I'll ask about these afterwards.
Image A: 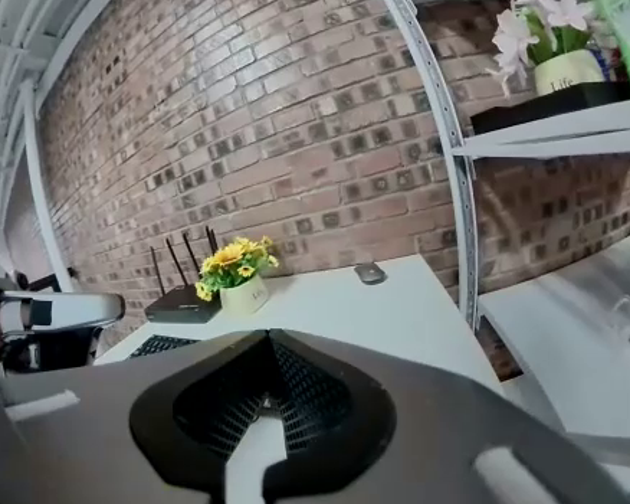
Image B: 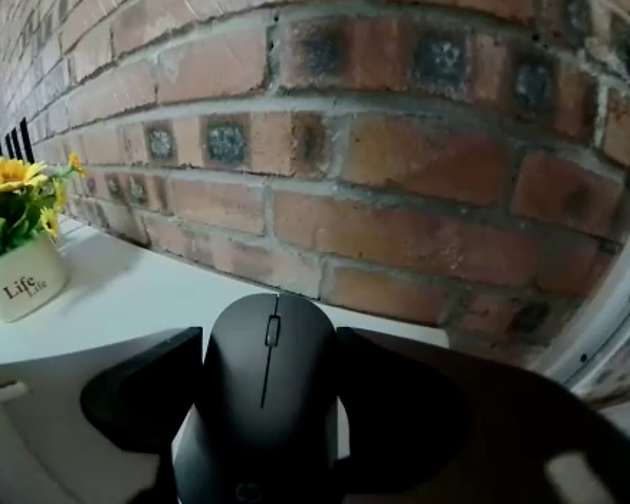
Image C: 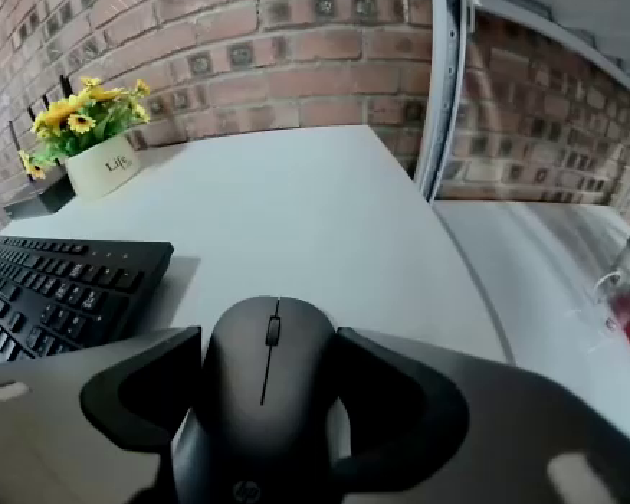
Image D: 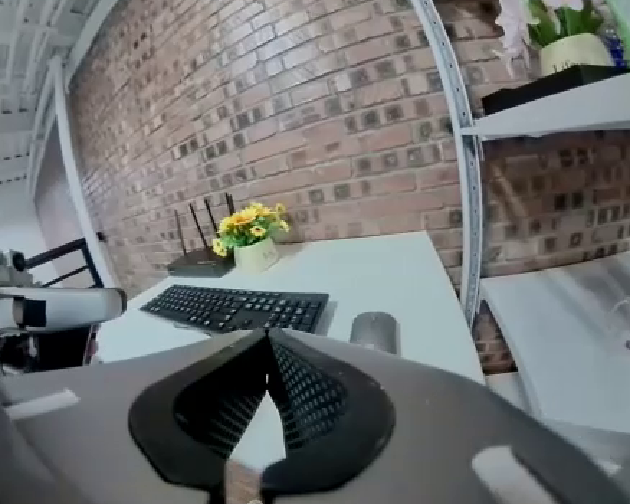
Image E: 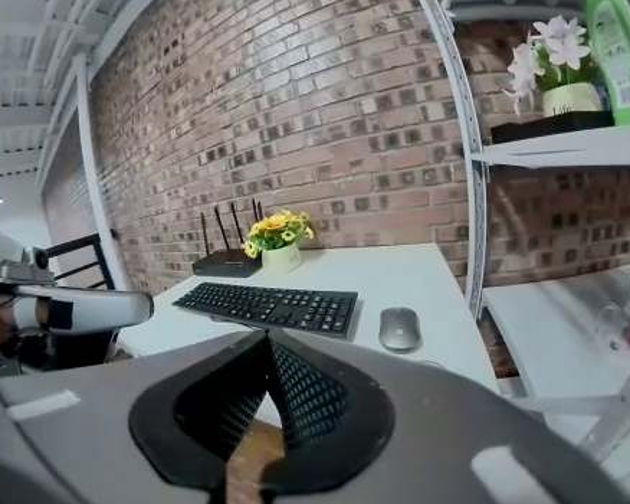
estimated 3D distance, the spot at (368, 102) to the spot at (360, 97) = 33 mm
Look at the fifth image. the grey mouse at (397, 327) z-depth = 334 mm
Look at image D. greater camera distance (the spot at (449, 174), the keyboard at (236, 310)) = the spot at (449, 174)
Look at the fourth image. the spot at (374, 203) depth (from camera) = 616 mm
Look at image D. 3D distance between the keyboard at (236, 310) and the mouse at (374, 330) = 231 mm
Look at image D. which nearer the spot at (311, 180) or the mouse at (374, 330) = the mouse at (374, 330)
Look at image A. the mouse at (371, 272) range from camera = 534 mm
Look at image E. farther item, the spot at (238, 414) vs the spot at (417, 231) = the spot at (417, 231)
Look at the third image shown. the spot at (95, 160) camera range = 199 mm
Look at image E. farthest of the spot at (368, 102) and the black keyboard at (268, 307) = the spot at (368, 102)
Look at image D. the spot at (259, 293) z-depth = 409 mm
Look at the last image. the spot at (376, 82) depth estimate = 547 mm
